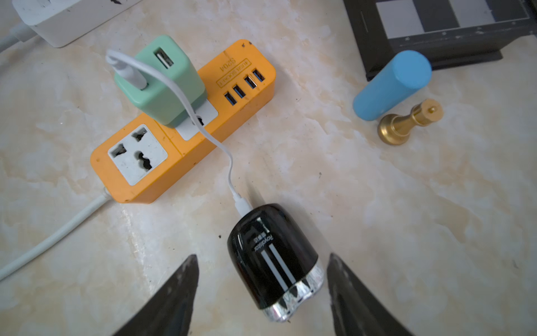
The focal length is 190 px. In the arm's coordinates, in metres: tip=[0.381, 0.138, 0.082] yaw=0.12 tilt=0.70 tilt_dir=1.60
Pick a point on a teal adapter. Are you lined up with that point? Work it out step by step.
Teal adapter: at (163, 55)
Where the gripper would land, going straight down: (259, 251)
Gap right in the image: about -0.062 m
Gap up in the image: about 0.112 m
Image right, in the arm's axes = (cos(yaw), sin(yaw)) = (cos(0.12), sin(0.12)) = (0.993, 0.120)
Image up, in the arm's axes = (-sin(yaw), cos(yaw)) = (-0.120, 0.993)
Move = gap right * image right + gap up * image up = -0.062 * (0.993, 0.120) + 0.112 * (-0.120, 0.993) = (-0.075, 0.104) m
New position = tip + move = (0.381, 0.138) + (-0.075, 0.104) = (0.306, 0.242) m
Length of the move = sqrt((-0.075)^2 + 0.104^2) = 0.128 m
Lined up (within 0.02 m)? 0.128 >= 0.02, so no
